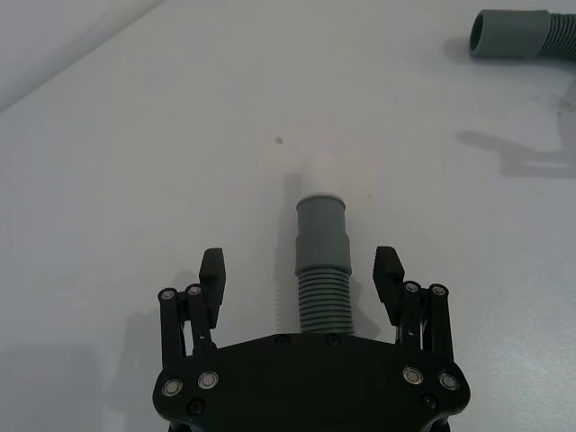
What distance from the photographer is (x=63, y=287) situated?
19.1 centimetres

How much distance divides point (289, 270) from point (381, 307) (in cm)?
5.1

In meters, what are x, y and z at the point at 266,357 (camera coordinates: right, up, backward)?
(-0.006, -0.042, -0.104)

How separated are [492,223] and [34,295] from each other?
10.03 inches

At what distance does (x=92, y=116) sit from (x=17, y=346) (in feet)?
0.525

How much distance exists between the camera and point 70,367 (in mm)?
170

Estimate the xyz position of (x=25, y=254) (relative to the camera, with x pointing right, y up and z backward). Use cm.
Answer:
(-15.1, -2.1, -20.3)

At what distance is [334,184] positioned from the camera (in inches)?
8.44

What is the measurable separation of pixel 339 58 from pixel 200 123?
12.0 cm

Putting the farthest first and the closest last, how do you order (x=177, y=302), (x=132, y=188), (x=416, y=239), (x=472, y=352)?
(x=132, y=188) > (x=416, y=239) > (x=472, y=352) > (x=177, y=302)

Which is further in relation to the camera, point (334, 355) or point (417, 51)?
point (417, 51)

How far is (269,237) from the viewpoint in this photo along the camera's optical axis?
0.201 m

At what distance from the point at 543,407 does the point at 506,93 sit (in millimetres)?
196

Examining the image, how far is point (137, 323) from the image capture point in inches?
7.08

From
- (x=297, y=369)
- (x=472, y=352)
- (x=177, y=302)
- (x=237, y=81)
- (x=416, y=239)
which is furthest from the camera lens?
(x=237, y=81)

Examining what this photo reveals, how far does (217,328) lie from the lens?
17.7 centimetres

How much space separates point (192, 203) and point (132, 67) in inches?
5.72

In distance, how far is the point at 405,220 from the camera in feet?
0.661

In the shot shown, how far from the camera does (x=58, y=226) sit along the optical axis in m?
0.211

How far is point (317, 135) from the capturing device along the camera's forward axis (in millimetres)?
236

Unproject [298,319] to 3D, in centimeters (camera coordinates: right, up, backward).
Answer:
(0.6, -5.1, -17.7)

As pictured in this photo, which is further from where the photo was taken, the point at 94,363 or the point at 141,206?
the point at 141,206

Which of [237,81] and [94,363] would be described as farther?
[237,81]
